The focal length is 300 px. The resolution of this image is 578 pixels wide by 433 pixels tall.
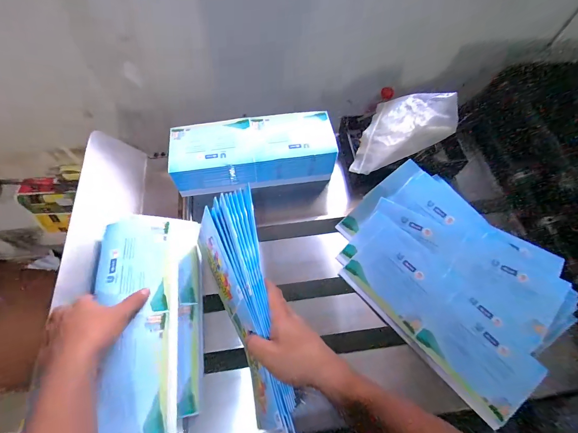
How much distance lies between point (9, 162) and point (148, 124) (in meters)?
0.48

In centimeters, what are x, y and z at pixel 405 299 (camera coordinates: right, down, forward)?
(19.1, 13.7, 49.3)

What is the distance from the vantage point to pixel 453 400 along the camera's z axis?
0.45 metres

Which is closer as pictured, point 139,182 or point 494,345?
point 494,345

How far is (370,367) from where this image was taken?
19.80 inches

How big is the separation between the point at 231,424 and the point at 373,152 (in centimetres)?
68.9

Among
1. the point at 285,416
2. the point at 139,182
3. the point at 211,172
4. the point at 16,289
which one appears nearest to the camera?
the point at 285,416

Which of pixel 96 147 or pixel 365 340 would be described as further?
pixel 96 147

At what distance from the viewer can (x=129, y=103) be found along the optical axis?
0.76 metres

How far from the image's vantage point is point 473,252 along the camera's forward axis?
50.9 cm

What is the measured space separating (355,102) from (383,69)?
106mm

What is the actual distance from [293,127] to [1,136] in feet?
2.79

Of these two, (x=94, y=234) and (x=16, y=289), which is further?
(x=16, y=289)

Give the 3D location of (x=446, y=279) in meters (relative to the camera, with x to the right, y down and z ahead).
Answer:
(0.262, 0.104, 0.498)

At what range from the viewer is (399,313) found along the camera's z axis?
48.8 cm

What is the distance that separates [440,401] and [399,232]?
0.27 m

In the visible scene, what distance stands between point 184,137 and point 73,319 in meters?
0.35

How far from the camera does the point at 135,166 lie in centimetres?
63.5

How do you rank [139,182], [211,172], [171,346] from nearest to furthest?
1. [171,346]
2. [211,172]
3. [139,182]

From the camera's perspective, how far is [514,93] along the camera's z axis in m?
0.50

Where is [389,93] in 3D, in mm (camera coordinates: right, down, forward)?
(254, -312, 761)

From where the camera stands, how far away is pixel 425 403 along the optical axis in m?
0.46

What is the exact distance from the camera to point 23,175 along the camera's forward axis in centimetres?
92.8
